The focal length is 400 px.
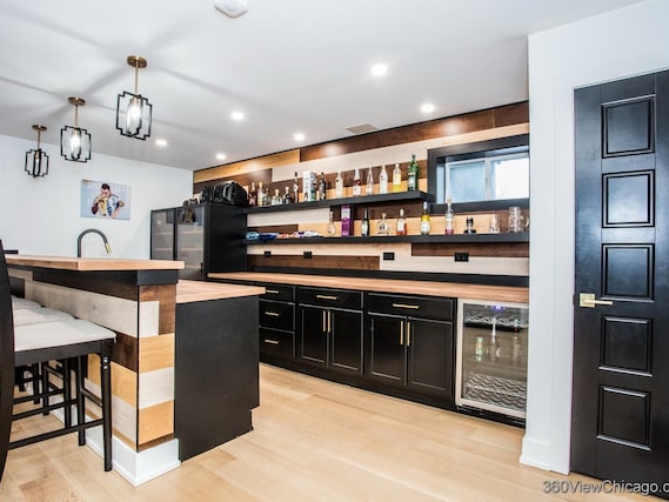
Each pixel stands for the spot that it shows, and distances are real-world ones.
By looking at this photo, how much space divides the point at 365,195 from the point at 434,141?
2.69ft

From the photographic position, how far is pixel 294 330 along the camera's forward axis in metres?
3.76

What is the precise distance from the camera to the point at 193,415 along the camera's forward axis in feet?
7.08

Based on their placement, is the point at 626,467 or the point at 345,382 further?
the point at 345,382

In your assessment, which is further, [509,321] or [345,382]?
[345,382]

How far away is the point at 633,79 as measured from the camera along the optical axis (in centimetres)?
199

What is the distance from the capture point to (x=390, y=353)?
125 inches

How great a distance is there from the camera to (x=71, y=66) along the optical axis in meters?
2.66

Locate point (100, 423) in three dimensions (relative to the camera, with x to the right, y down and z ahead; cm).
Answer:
(-117, 87, 196)

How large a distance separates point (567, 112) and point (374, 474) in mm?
2187

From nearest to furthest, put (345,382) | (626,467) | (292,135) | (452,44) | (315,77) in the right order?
1. (626,467)
2. (452,44)
3. (315,77)
4. (345,382)
5. (292,135)

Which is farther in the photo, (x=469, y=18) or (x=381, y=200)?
(x=381, y=200)

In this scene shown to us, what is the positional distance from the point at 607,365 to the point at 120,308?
98.8 inches

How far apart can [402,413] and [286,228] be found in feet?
8.59

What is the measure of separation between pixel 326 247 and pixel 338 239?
0.97ft

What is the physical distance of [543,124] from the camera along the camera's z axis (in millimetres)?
2229

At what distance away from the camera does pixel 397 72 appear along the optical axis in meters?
2.78

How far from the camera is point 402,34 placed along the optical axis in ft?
7.58

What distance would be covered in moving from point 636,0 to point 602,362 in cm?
180

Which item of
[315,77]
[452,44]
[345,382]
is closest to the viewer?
[452,44]

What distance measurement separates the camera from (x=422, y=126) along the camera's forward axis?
3.77 metres

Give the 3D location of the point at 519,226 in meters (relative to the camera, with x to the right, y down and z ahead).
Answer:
(1.47, -0.20, 3.18)

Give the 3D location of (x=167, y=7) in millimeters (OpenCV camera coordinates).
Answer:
(-870, -1267, 2042)
